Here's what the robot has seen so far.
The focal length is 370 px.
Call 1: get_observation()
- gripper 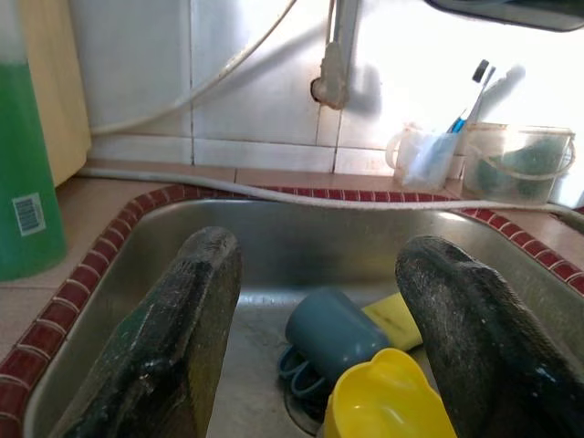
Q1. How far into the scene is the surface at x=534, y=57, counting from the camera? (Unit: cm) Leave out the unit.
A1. 47.6

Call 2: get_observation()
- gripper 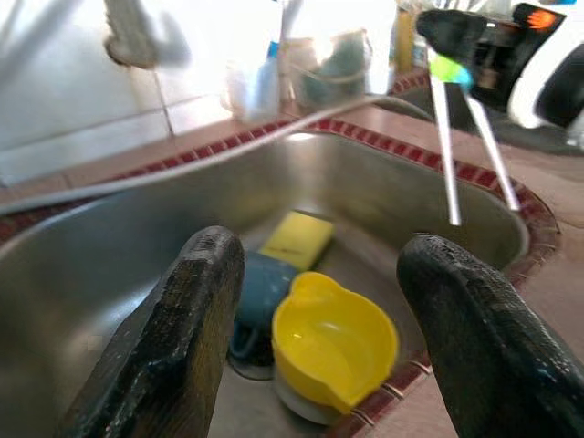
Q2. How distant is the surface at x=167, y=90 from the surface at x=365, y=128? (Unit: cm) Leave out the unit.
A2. 24.7

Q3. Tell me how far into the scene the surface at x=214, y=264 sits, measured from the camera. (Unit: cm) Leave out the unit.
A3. 7.9

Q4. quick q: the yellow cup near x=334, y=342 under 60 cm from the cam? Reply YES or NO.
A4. YES

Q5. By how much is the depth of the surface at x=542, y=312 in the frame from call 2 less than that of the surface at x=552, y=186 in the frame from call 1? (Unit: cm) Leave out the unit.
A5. 24.0

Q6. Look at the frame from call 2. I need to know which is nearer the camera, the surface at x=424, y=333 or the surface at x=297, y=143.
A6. surface at x=424, y=333

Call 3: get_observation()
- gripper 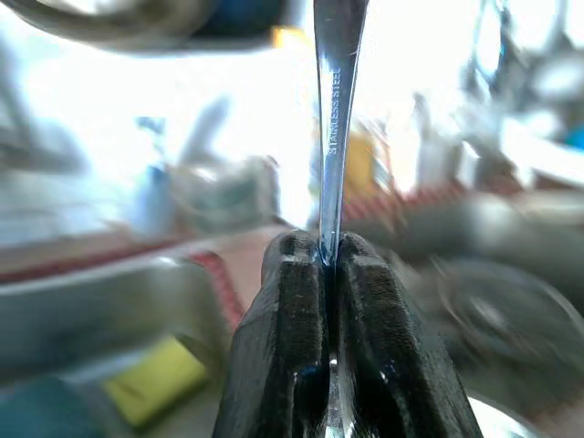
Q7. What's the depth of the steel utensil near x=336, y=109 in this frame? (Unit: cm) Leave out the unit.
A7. 8.1

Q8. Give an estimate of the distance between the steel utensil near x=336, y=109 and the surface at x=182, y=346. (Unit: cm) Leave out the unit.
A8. 45.4

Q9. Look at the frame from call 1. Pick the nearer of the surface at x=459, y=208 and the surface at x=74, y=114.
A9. surface at x=74, y=114

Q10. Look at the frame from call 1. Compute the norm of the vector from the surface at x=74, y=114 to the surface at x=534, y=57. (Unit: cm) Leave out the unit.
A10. 55.4

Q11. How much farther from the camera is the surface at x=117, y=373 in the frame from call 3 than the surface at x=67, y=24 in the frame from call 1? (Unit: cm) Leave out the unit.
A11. 8.1

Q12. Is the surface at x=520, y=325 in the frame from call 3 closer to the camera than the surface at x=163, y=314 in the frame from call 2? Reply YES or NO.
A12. NO

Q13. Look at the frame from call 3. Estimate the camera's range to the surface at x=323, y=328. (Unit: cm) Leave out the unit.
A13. 6.3

